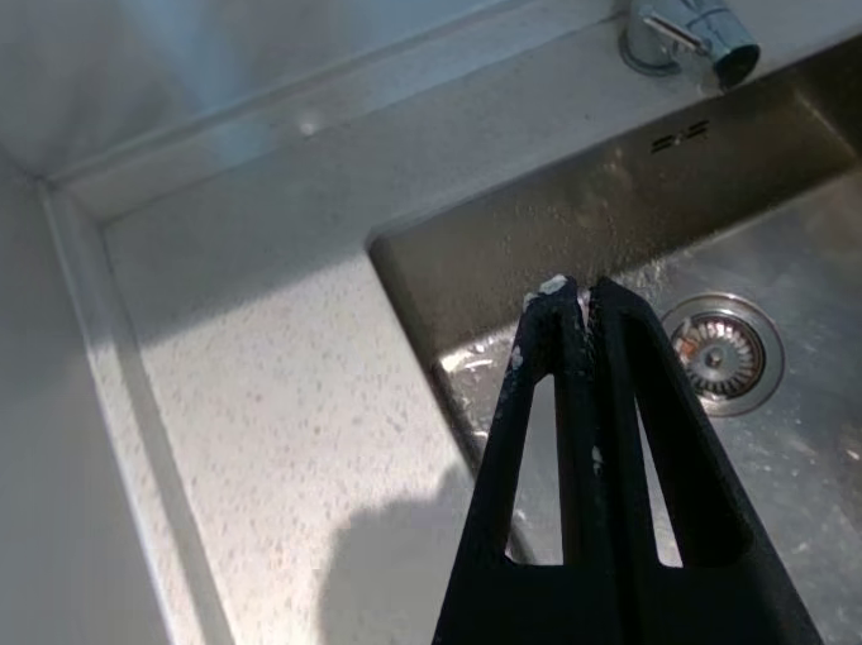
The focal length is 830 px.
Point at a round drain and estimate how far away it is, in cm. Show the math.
Pixel: (723, 334)
Endpoints: (702, 295), (757, 405)
Span in the image = √((757 − 702)² + (405 − 295)²) = 123 px
Physical span ≈ 11.5 cm
Depth = focal length × physical span / span in the image = 830 × 11.5 / 123 = 77.6 cm
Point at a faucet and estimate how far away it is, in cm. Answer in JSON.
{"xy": [679, 22], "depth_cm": 55.6}
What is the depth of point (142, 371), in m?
0.510
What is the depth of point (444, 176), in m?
0.583
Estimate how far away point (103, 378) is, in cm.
46.2
